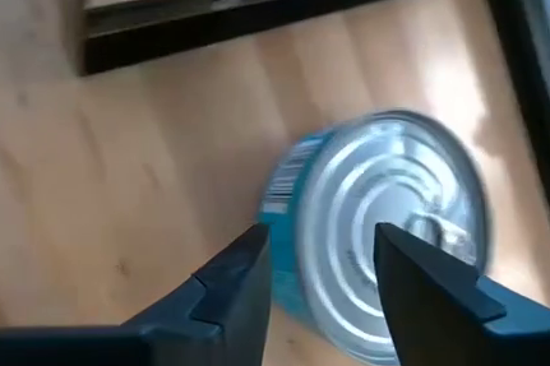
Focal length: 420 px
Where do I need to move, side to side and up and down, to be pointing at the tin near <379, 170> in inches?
Right by 0.7 in and up by 0.3 in
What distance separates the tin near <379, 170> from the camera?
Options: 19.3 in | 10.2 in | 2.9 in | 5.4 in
5.4 in
